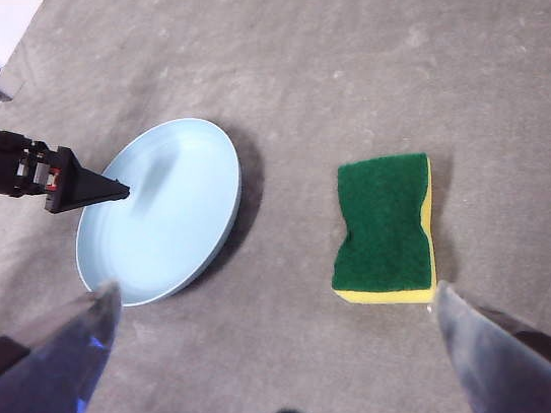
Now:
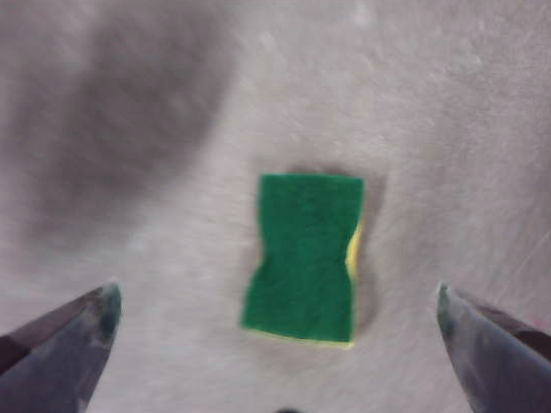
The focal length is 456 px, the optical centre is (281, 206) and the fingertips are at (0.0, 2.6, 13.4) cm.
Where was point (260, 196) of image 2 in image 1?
[339, 183]
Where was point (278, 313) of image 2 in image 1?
[362, 271]
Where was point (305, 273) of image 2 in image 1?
[383, 236]
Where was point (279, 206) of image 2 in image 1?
[355, 187]
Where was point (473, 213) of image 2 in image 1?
[539, 172]
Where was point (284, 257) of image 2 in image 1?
[364, 226]
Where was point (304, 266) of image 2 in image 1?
[381, 231]
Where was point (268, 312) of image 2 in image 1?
[353, 271]
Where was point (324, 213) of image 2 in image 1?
[394, 185]
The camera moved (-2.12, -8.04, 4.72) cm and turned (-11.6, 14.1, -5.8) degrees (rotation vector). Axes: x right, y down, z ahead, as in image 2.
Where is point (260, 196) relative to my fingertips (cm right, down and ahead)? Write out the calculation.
Same point in image 1: (339, 183)
Lens distortion: small
Corrected for the turn = (339, 183) rotated by (11.6, -14.1, 5.8) degrees = (233, 88)
Shift in y = 88 - 196 = -108 px
Pixels from centre = 88 - 206 = -118 px
Depth = (focal length * move down - pixels from centre * move ahead) / shift = (456 * (-8.04) - (-118) * 4.72) / (-108) = (-3666.24 - (-556.96)) / (-108) = -3109.28 / (-108) = 28.8 cm
Right of the camera = (x - centre x) * depth / focal length = (260 - 281) * 28.8 / 456 = -1.3 cm
Down from the camera = (y - centre y) * depth / focal length = (196 - 206) * 28.8 / 456 = -0.6 cm
From the fingertips = (right, down, depth) - fingertips = (-1.3, -0.6, 28.8) - (0.0, 2.6, 13.4) = (-1.3, -3.2, 15.4) cm
Between the fingers? no
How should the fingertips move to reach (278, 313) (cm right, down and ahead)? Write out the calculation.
Same point in image 1: (362, 271)
Lens distortion: small
Corrected for the turn = (362, 271) rotated by (11.6, -14.1, 5.8) degrees = (246, 180)
Shift in y = 180 - 313 = -133 px
Pixels from centre = 180 - 206 = -26 px
Depth = (focal length * move down - pixels from centre * move ahead) / shift = (456 * (-8.04) - (-26) * 4.72) / (-133) = (-3666.24 - (-122.72)) / (-133) = -3543.52 / (-133) = 26.6 cm
Right of the camera = (x - centre x) * depth / focal length = (278 - 281) * 26.6 / 456 = -0.2 cm
Down from the camera = (y - centre y) * depth / focal length = (313 - 206) * 26.6 / 456 = 6.2 cm
From the fingertips = (right, down, depth) - fingertips = (-0.2, 6.2, 26.6) - (0.0, 2.6, 13.4) = (-0.2, 3.6, 13.2) cm
Between the fingers? no
